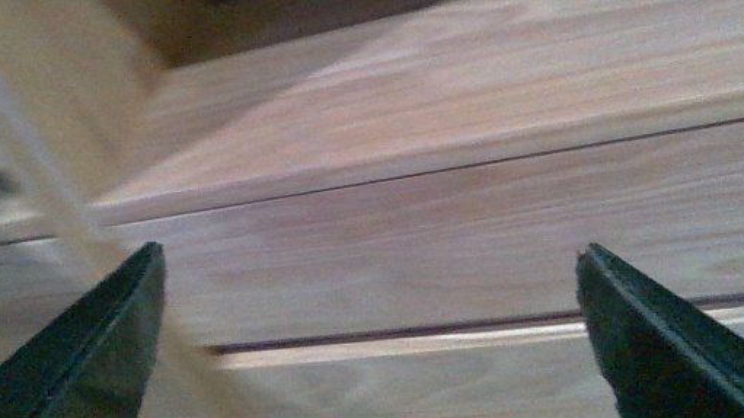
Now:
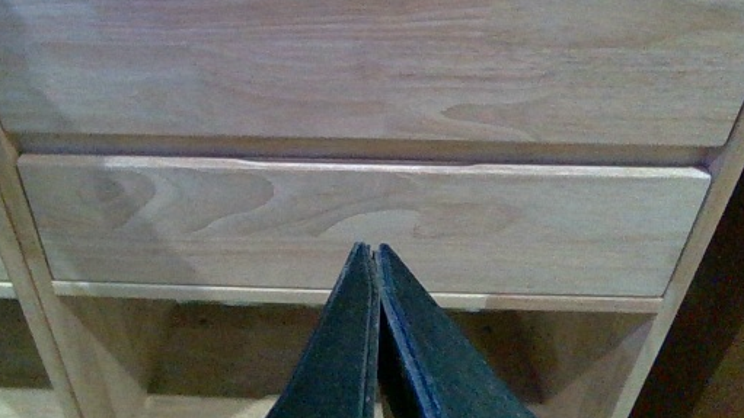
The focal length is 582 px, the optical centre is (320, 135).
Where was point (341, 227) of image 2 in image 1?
[579, 386]
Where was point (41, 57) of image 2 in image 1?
[217, 286]
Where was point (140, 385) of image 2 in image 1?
out of view
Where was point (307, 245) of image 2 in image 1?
[540, 405]
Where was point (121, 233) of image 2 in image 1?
[330, 412]
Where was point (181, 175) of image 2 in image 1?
[385, 362]
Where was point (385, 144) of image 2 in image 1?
hidden
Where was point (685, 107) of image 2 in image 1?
out of view
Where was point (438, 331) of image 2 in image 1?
on the gripper
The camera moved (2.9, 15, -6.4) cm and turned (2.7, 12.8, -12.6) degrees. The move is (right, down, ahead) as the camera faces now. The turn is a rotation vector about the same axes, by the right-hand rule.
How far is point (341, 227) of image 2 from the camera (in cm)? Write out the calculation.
Same point in image 1: (579, 386)
Lens distortion: small
With the camera's turn undone = (579, 386) rotated by (-2.7, -12.8, 12.6) degrees = (380, 438)
Parallax in y = 438 - 227 = 211 px
Pixels from centre = 438 - 135 = 303 px
Depth = (focal length * move down - pixels from centre * move ahead) / parallax = (582 * 15 - 303 * (-6.4)) / 211 = (8730 - (-1939.2)) / 211 = 10669.2 / 211 = 50.6 cm
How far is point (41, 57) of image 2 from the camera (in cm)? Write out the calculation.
Same point in image 1: (217, 286)
Lens distortion: small
With the camera's turn undone = (217, 286) rotated by (-2.7, -12.8, 12.6) degrees = (36, 284)
Parallax in y = 284 - 57 = 227 px
Pixels from centre = 284 - 135 = 149 px
Depth = (focal length * move down - pixels from centre * move ahead) / parallax = (582 * 15 - 149 * (-6.4)) / 227 = (8730 - (-953.6)) / 227 = 9683.6 / 227 = 42.7 cm
